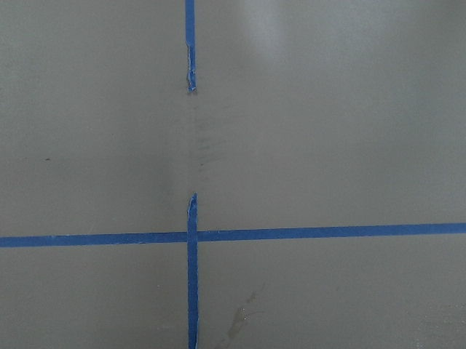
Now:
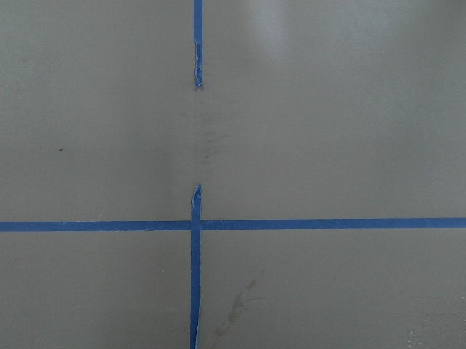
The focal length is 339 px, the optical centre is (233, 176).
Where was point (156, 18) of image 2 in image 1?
[146, 20]
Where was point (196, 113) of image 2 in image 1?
[190, 118]
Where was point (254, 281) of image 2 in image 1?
[254, 293]
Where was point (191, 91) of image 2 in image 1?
[185, 95]
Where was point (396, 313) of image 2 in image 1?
[402, 323]
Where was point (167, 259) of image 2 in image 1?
[162, 273]
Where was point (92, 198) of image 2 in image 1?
[82, 210]
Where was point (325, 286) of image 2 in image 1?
[328, 297]
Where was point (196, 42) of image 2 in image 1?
[189, 45]
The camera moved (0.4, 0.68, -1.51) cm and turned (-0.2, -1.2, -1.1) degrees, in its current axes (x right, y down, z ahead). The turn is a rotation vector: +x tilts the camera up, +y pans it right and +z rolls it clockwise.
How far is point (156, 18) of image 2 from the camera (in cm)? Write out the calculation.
Same point in image 1: (146, 20)
Lens distortion: small
Corrected for the turn = (146, 20) rotated by (0.2, 1.2, 1.1) degrees = (156, 18)
Parallax in x = 156 − 156 = 0 px, too small to triangulate
Depth by eye ≈ 38.1 cm
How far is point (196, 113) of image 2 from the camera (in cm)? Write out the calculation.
Same point in image 1: (190, 118)
Lens distortion: small
Corrected for the turn = (190, 118) rotated by (0.2, 1.2, 1.1) degrees = (198, 116)
Parallax in y = 116 − 113 = 3 px, too small to triangulate
Depth by eye ≈ 36.4 cm
